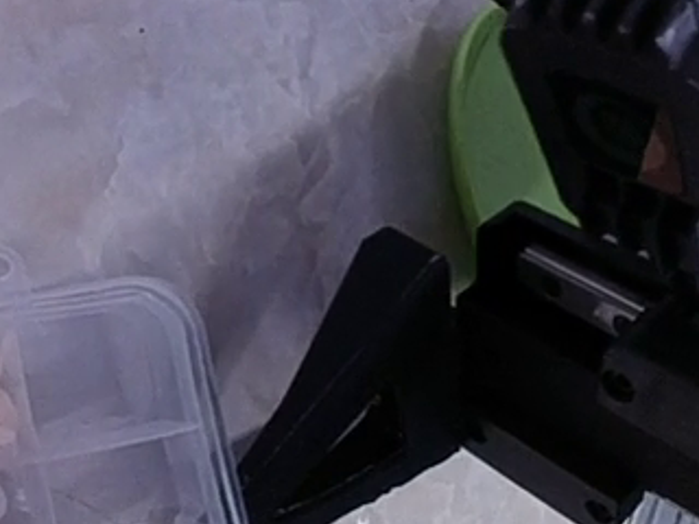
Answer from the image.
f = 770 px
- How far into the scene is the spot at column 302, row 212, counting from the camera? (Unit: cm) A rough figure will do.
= 21
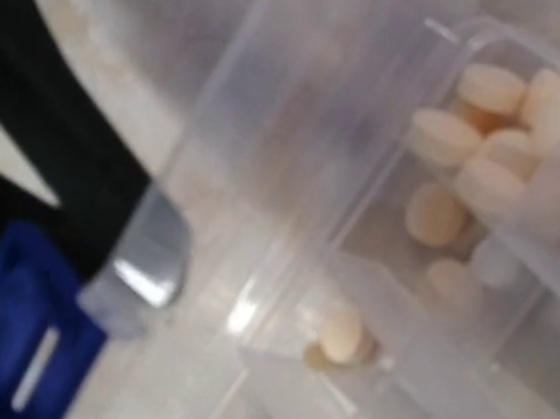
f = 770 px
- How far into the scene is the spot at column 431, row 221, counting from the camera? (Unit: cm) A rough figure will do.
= 14
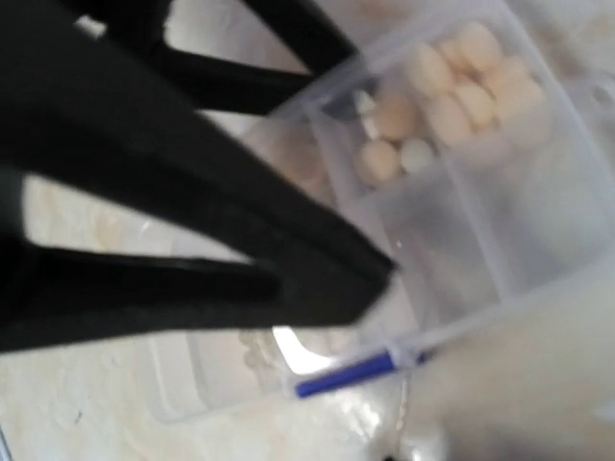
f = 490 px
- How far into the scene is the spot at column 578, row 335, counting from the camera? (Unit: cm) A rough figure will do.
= 9
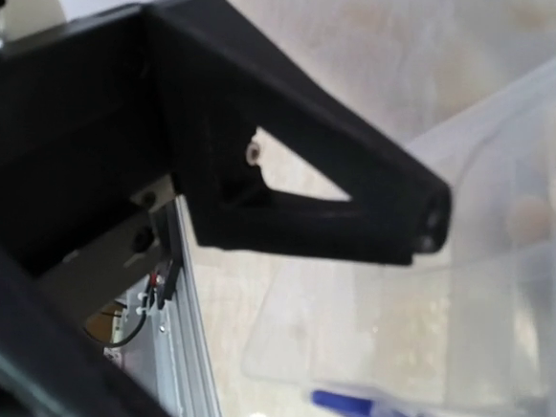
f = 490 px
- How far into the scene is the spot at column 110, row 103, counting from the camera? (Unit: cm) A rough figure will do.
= 11
